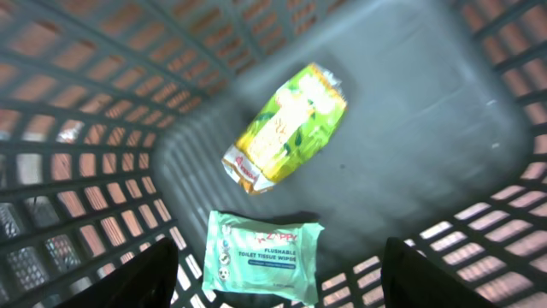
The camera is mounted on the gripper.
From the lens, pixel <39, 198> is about 20.3 centimeters away.
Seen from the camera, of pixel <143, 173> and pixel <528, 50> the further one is pixel <143, 173>.
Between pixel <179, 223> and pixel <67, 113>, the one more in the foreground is pixel <67, 113>.
